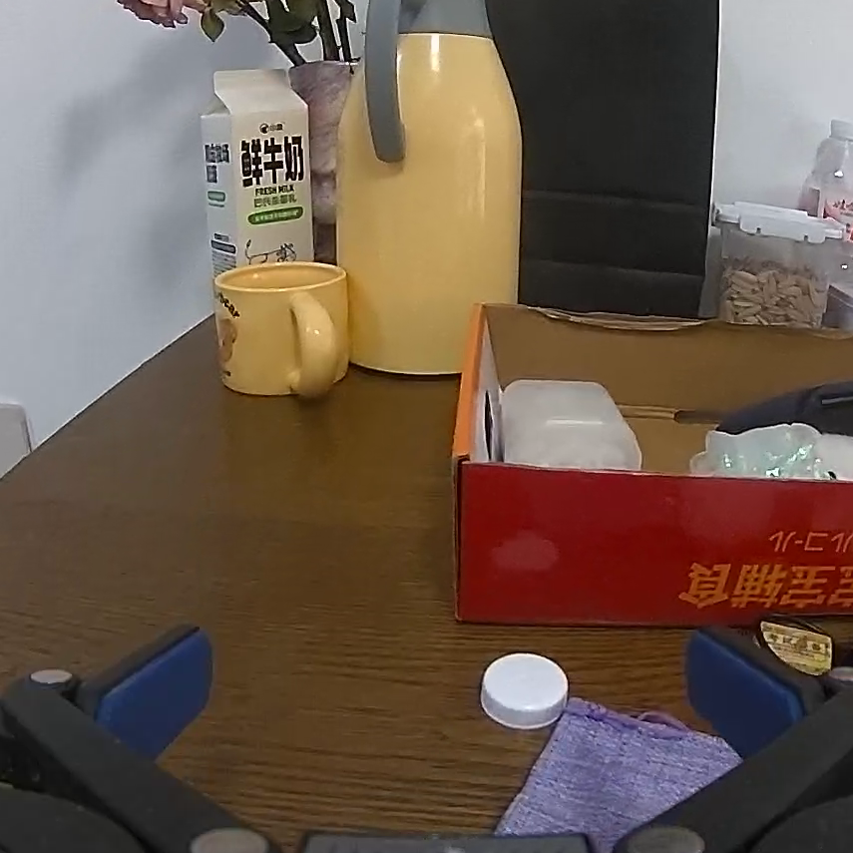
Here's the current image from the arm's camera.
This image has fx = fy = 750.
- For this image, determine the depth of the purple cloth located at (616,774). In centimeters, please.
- 20.9 cm
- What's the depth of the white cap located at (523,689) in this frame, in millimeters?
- 243 mm
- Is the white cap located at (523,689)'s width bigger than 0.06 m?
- no
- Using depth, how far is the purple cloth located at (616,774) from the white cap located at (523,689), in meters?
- 0.046 m
